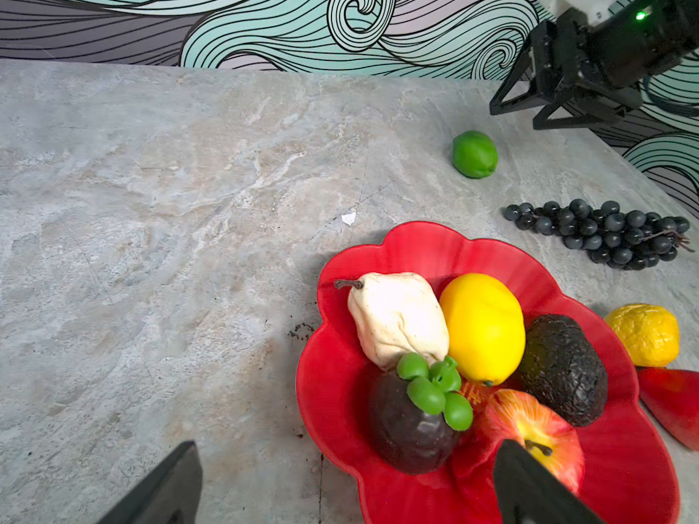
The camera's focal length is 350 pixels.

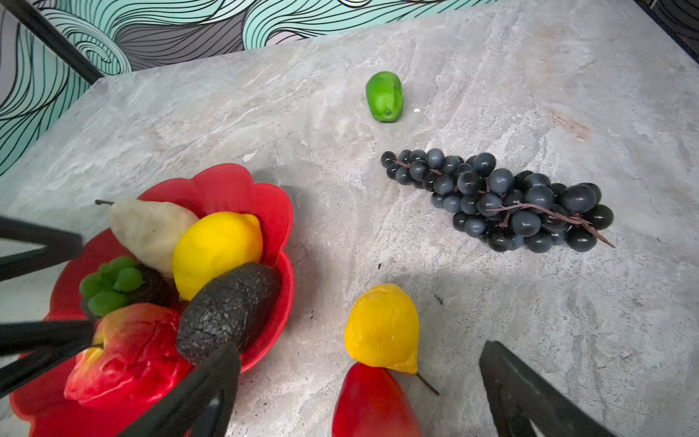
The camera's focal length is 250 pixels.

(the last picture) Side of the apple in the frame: left.
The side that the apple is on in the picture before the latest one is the right.
